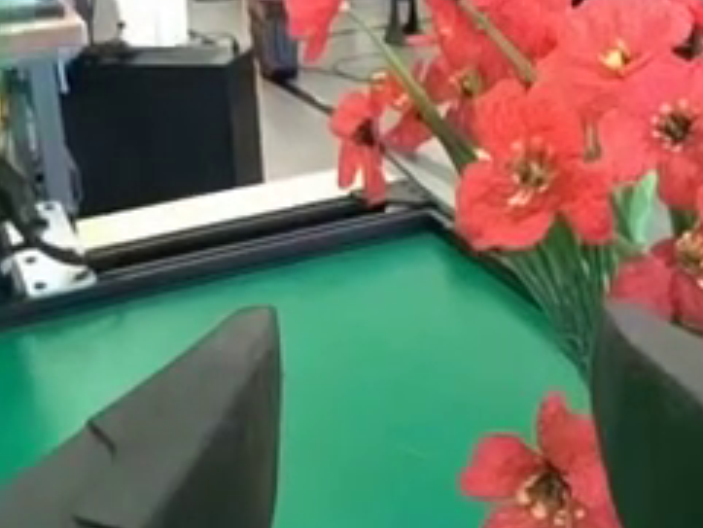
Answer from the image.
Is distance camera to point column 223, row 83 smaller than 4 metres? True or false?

true

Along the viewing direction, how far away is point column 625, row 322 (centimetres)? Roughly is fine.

10 centimetres

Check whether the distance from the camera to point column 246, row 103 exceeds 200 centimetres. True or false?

true

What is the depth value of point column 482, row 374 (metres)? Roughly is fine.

0.61 metres

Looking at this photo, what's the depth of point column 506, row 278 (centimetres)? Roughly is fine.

71 centimetres

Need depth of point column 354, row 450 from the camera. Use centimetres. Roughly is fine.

54 centimetres

